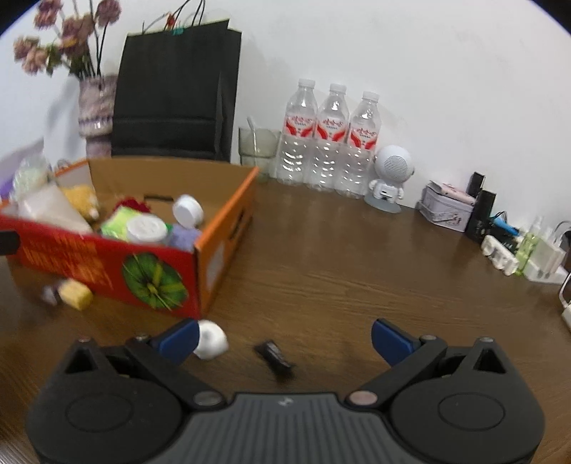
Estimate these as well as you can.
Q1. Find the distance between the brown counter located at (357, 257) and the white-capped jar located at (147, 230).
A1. 0.248 m

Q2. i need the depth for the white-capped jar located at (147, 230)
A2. 0.222 m

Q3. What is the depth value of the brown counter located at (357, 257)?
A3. 0.332 m

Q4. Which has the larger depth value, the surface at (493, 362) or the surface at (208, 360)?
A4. the surface at (208, 360)

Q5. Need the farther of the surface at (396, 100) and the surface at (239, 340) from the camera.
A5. the surface at (396, 100)

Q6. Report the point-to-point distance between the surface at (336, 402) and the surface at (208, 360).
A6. 0.148 m

